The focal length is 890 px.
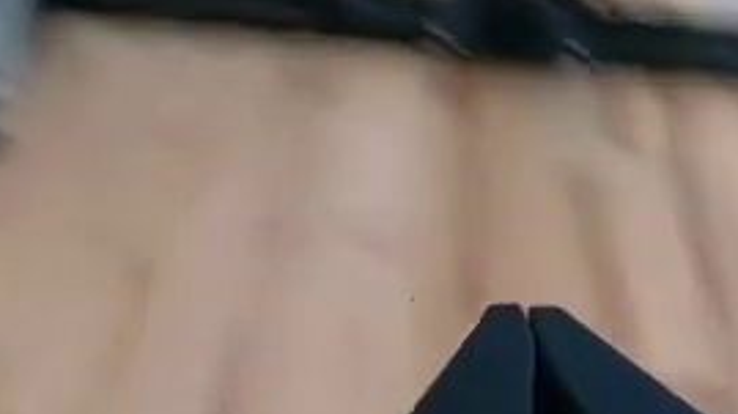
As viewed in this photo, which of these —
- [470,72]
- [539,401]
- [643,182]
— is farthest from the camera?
[470,72]

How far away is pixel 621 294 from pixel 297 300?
0.190m

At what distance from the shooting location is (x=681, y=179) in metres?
0.602

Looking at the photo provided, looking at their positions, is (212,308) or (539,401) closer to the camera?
(539,401)

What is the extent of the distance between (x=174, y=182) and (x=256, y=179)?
0.165 ft

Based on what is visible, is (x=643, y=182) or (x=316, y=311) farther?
(x=643, y=182)

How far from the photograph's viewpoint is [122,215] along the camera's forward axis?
0.544 m

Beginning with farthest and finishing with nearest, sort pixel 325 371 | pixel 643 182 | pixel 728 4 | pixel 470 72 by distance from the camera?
pixel 728 4, pixel 470 72, pixel 643 182, pixel 325 371

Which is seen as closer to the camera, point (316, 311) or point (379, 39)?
point (316, 311)

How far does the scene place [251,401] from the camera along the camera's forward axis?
45.4cm

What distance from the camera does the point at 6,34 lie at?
64.8 centimetres

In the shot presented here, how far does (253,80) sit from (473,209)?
19.6 centimetres

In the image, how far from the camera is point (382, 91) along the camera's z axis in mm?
653

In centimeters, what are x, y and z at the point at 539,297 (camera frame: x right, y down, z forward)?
(10.1, 5.3, 51.5)

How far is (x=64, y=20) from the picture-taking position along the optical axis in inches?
27.27

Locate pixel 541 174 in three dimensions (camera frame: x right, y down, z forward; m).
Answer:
(0.119, -0.022, 0.597)

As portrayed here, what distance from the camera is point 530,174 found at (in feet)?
1.956

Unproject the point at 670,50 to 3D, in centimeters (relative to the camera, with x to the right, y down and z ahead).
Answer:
(25.5, -13.2, 72.5)

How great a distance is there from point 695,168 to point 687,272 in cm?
10.8

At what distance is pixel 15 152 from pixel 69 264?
10.9 centimetres

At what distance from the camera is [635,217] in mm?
570

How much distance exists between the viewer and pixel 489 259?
535 mm

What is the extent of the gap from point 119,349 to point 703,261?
0.348 m
